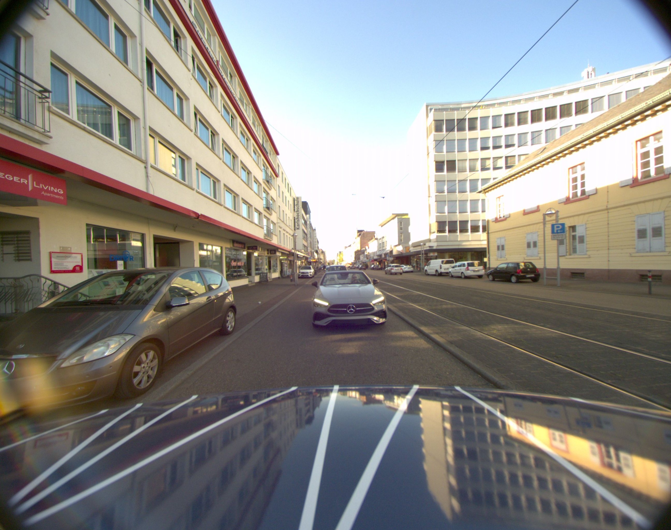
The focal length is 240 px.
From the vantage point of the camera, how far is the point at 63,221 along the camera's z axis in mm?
5748

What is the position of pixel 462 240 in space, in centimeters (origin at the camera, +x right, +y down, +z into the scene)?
(1985, -429, 3726)

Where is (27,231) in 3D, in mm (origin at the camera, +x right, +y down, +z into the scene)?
(-6769, -794, 5159)

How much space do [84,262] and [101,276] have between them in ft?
3.64

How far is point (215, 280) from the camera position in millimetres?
5414

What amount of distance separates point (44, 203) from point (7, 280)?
2.62 meters

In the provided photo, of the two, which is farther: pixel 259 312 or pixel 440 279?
pixel 440 279

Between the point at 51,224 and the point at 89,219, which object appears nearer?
the point at 51,224

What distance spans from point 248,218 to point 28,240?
15.3m

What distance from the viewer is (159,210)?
677cm

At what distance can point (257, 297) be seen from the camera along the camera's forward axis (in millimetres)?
12954

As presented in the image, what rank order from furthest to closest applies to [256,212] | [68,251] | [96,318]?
[256,212], [68,251], [96,318]

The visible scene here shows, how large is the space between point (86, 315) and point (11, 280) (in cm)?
429

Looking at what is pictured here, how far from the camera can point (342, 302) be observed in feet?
17.7

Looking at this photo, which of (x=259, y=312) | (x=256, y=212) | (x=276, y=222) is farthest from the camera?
(x=276, y=222)

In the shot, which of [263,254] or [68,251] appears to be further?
[263,254]

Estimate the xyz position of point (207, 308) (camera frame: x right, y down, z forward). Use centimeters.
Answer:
(-246, 78, 447)

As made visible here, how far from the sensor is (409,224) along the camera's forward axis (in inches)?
2260

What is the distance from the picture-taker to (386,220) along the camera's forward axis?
7023 centimetres

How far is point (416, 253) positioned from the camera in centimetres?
4086

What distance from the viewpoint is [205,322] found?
4.46 metres

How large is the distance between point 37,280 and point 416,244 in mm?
45829

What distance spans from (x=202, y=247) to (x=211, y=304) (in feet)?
36.4
